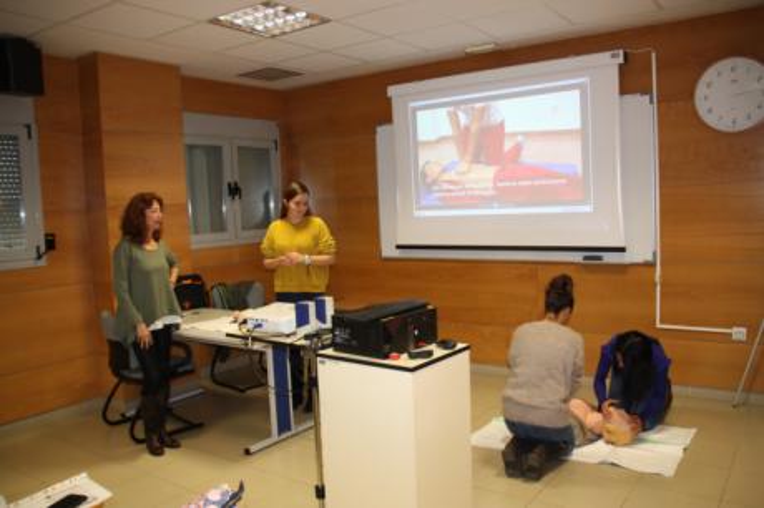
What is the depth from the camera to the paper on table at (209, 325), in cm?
406.4
